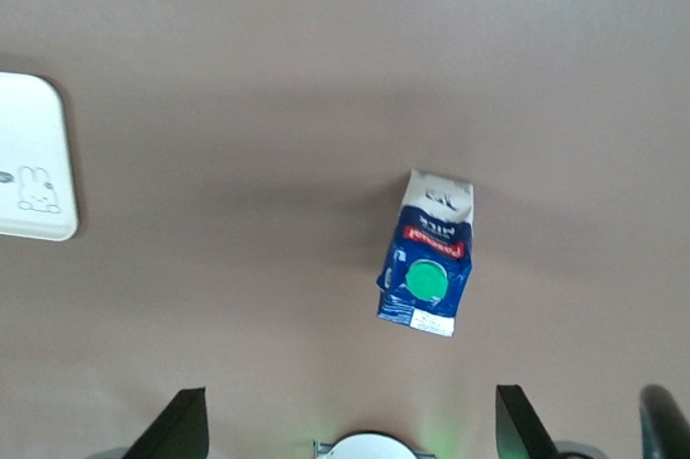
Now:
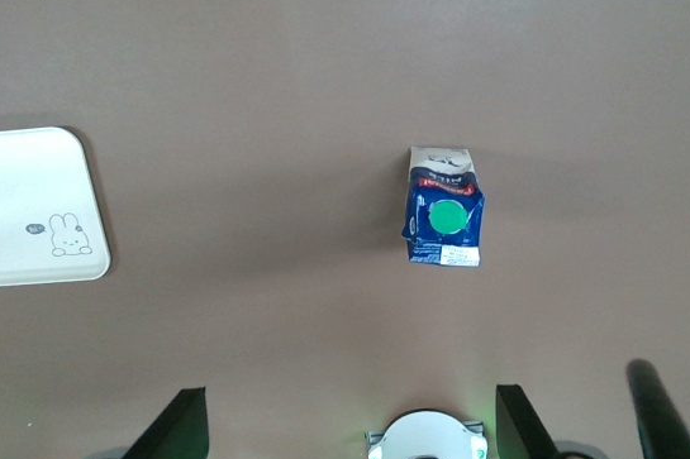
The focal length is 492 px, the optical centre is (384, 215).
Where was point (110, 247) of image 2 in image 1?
[80, 211]
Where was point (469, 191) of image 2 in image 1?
[457, 252]
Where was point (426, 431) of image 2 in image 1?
[373, 458]
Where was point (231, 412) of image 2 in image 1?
hidden
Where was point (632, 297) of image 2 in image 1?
[616, 368]
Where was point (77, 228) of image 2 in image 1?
[47, 185]
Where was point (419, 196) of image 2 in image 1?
[400, 250]
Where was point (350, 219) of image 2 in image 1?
[334, 231]
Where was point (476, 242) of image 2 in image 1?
[454, 311]
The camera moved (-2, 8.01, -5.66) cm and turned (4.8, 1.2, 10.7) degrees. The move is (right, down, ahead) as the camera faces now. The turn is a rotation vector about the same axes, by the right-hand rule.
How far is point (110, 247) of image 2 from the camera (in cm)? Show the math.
Same point in image 1: (80, 211)
Lens distortion: small
Without the rotation = (80, 211) rotated by (-4.8, -1.2, -10.7) degrees = (72, 311)
Disparity in y = 311 - 247 = 64 px
Pixels from centre = 311 - 215 = 96 px
Depth = (focal length * move down - pixels from centre * move ahead) / disparity = (492 * 8.01 - 96 * (-5.66)) / 64 = (3940.92 - (-543.36)) / 64 = 4484.28 / 64 = 70.1 cm
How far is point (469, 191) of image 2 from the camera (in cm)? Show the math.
Same point in image 1: (457, 252)
Lens distortion: small
Without the rotation = (457, 252) rotated by (-4.8, -1.2, -10.7) degrees = (457, 280)
Disparity in y = 280 - 191 = 89 px
Pixels from centre = 280 - 215 = 65 px
Depth = (focal length * move down - pixels from centre * move ahead) / disparity = (492 * 8.01 - 65 * (-5.66)) / 89 = (3940.92 - (-367.9)) / 89 = 4308.82 / 89 = 48.4 cm
